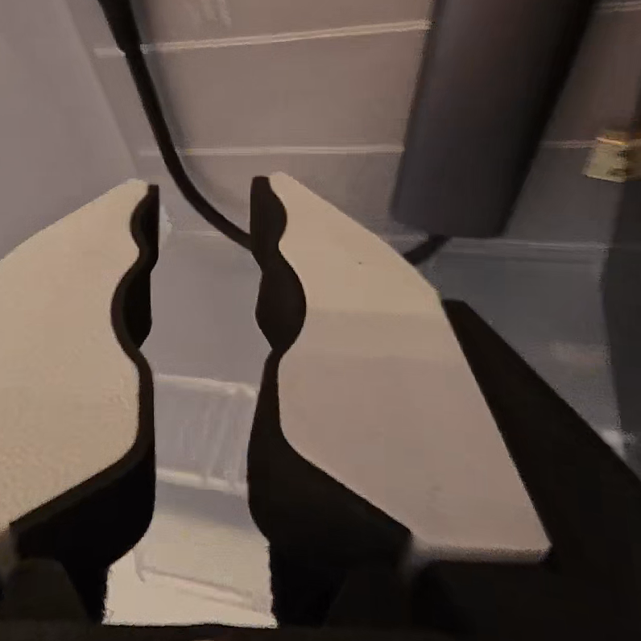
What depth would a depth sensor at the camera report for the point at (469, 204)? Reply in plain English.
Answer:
Looking through the camera, the point at (469, 204) is about 162 mm away.
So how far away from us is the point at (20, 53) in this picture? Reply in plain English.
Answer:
Along the camera's viewing axis, the point at (20, 53) is 162 mm out.
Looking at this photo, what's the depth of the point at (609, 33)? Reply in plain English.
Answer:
The camera's distance to the point at (609, 33) comes out to 138 mm.
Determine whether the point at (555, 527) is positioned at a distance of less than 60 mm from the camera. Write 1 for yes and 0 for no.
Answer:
0
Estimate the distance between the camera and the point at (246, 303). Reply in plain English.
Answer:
From the lens, the point at (246, 303) is about 233 mm away.
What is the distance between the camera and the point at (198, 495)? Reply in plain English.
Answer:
In this image, the depth of the point at (198, 495) is roughly 171 mm.
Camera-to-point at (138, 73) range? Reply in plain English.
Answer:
Relative to the camera, the point at (138, 73) sits at a depth of 155 mm.
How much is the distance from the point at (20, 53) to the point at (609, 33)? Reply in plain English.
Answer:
Measured in 3D, the distance from the point at (20, 53) to the point at (609, 33) is 145 mm.
